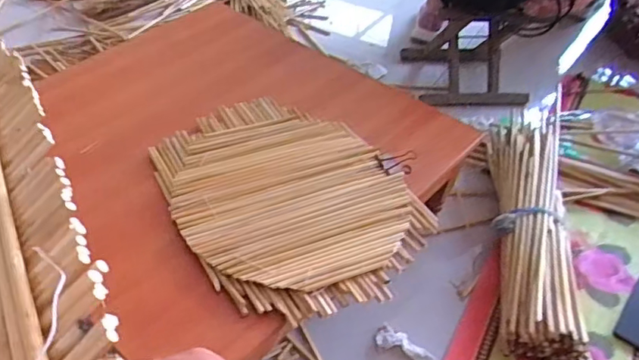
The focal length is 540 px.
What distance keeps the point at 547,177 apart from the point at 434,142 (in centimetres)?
25.9

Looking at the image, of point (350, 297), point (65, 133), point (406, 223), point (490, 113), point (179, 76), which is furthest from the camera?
point (490, 113)

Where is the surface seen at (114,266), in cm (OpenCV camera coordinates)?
(-30.0, 12.6, 74.7)

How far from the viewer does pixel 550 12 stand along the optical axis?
3.646 feet

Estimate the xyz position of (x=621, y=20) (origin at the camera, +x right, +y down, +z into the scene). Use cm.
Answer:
(77.6, -41.3, 154.0)

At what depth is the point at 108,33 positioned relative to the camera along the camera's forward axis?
4.944ft

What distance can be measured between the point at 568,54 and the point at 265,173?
1.30 m

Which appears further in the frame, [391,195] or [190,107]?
[190,107]

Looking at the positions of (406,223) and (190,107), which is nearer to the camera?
(406,223)

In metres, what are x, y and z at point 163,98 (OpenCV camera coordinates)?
(-0.294, -0.154, 0.990)

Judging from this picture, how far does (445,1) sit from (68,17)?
111.7 centimetres

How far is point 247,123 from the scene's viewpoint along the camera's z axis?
2.968ft

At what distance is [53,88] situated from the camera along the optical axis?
3.302 ft

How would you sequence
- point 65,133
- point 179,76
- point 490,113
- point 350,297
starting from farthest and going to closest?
point 490,113, point 179,76, point 65,133, point 350,297

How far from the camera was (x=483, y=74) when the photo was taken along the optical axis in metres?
1.39

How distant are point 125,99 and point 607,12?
134.2 centimetres

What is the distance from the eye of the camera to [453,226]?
1.08 meters

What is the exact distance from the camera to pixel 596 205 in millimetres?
1126

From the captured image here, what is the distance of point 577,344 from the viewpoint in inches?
33.33

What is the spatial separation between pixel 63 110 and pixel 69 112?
15 mm

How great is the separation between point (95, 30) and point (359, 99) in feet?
3.06

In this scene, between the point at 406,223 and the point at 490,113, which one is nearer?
the point at 406,223

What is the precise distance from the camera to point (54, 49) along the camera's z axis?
1.44 metres
